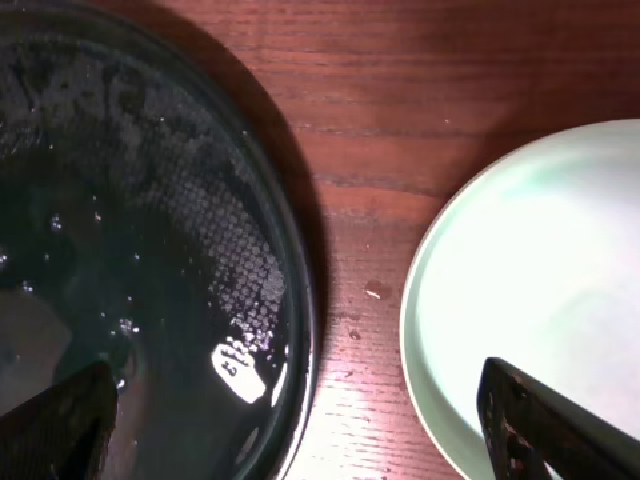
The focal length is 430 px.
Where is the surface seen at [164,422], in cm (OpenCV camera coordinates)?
(-9.5, 11.1, 25.7)

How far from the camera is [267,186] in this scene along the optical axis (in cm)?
22.6

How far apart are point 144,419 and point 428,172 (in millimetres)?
221

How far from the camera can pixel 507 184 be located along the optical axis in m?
0.21

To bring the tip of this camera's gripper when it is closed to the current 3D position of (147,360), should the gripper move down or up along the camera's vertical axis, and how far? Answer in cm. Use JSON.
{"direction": "down", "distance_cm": 3.8}

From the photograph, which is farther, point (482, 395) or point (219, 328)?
point (219, 328)

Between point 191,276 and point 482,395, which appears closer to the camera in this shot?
point 482,395

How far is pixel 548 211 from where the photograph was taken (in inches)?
8.39

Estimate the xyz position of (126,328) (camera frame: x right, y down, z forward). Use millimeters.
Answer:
(-117, 53, 253)

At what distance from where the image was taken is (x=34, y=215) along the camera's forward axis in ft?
0.82

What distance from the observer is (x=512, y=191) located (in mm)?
210

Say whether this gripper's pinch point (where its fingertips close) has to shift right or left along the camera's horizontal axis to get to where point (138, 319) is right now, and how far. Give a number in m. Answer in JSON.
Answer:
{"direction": "left", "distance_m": 0.102}

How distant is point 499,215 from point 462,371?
0.268 ft

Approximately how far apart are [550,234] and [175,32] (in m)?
0.22

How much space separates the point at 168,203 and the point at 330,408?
149mm

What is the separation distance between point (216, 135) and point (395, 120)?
0.09 metres

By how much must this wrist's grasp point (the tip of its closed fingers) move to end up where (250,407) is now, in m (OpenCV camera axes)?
(-0.034, 0.062, 0.152)

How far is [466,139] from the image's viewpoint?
22.1 centimetres

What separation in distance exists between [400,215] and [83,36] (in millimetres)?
198

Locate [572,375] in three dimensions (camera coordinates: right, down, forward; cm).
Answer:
(12.6, 6.7, 22.4)

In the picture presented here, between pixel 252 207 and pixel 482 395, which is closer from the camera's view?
pixel 482 395

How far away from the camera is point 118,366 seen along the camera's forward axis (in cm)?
25.7

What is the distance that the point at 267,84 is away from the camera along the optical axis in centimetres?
22.9

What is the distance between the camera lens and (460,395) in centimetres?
22.9

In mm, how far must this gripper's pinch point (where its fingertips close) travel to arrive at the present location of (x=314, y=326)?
138
